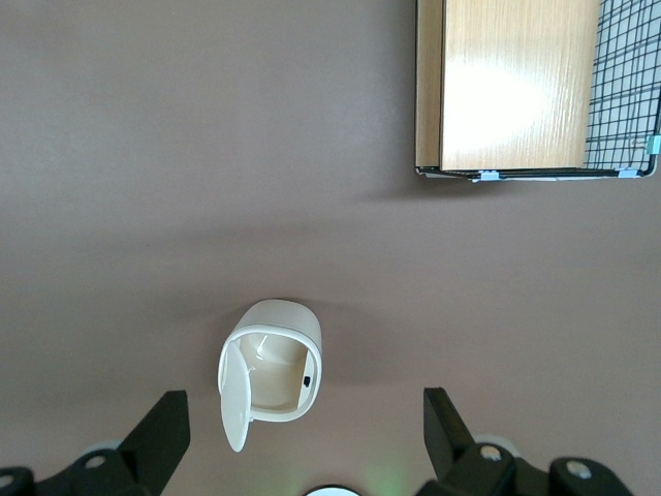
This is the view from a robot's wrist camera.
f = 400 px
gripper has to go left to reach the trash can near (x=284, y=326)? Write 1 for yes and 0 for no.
1
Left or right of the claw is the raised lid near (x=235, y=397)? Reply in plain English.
To line up with the raised lid near (x=235, y=397), the gripper must shift left.
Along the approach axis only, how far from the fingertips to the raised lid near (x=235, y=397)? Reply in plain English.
Depth-wise, along the approach, the raised lid near (x=235, y=397) lies in front of the fingers by 30.1 cm.
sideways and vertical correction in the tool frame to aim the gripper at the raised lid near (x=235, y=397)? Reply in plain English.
The alignment correction needed for the raised lid near (x=235, y=397) in the tool frame is 11.1 cm to the left and 16.5 cm down.
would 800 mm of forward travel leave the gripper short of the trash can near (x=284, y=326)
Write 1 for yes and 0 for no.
0
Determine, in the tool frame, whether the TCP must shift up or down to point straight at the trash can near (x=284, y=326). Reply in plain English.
To aim directly at the trash can near (x=284, y=326), the end effector must shift, in its own frame, down.
